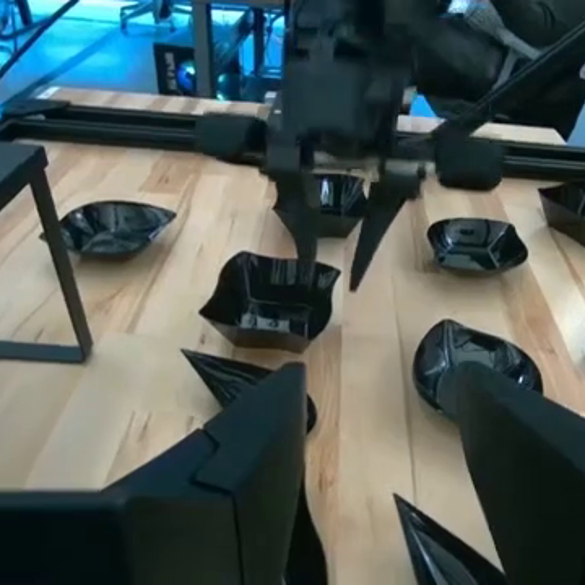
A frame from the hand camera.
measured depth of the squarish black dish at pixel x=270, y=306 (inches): 15.9
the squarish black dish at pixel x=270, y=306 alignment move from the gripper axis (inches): left 2.4, down 3.5
